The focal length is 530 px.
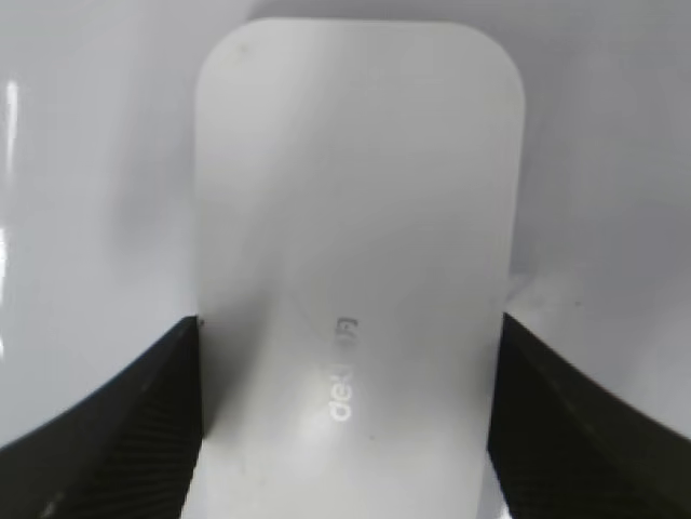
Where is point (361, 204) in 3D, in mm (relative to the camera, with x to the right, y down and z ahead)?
(3, -7, 103)

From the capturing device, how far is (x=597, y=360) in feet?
0.449

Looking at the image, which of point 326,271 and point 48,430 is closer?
point 48,430

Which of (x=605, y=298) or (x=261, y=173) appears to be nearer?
(x=261, y=173)

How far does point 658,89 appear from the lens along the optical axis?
0.393ft

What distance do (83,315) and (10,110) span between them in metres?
0.053

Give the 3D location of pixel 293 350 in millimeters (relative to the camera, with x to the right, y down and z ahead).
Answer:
(-11, 23, 110)

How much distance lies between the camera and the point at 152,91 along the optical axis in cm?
12.5

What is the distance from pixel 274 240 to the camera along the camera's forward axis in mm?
105

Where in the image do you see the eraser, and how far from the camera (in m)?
(356,249), 0.104 m

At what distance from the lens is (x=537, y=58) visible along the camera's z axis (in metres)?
0.120

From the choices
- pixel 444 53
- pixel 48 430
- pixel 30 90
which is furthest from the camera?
pixel 30 90

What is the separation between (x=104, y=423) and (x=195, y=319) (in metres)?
0.036

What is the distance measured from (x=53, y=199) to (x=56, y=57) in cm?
3.4

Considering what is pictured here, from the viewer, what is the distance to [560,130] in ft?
0.404

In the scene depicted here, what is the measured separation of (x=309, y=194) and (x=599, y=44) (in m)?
0.074

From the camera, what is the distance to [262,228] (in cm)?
10.5

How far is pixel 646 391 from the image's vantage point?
138mm
